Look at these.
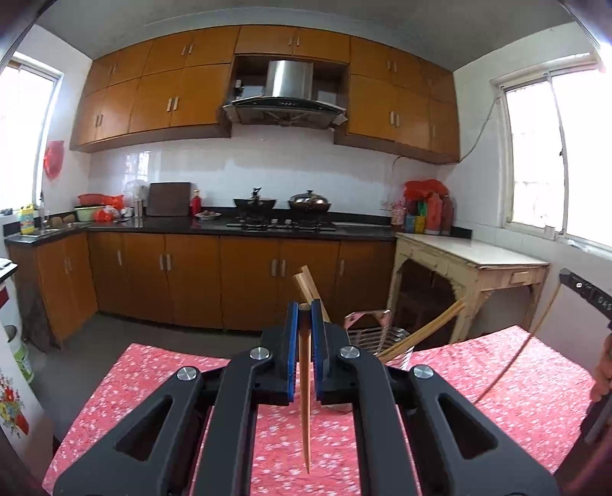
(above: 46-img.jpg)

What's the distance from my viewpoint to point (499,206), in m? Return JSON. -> {"result_m": 1.27}
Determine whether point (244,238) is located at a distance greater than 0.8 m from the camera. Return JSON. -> {"result": true}
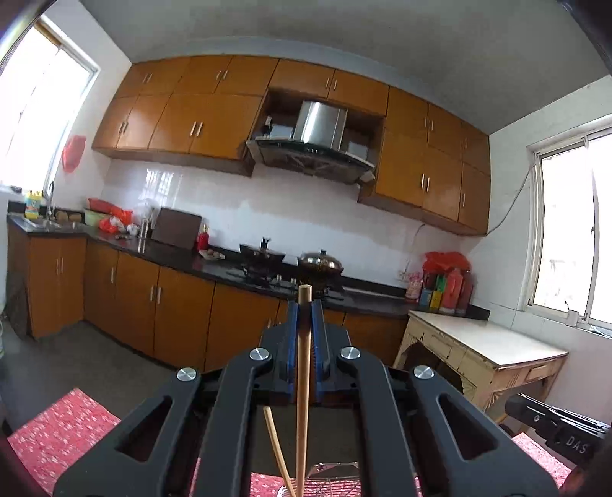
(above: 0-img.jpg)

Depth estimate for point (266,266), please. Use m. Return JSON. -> {"result_m": 1.44}
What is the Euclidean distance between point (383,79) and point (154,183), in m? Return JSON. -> {"result_m": 2.10}
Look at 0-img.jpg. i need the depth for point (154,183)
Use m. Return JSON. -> {"result_m": 1.71}
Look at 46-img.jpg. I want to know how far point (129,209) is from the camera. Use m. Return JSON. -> {"result_m": 1.61}
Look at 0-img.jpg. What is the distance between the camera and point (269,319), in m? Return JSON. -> {"result_m": 1.23}
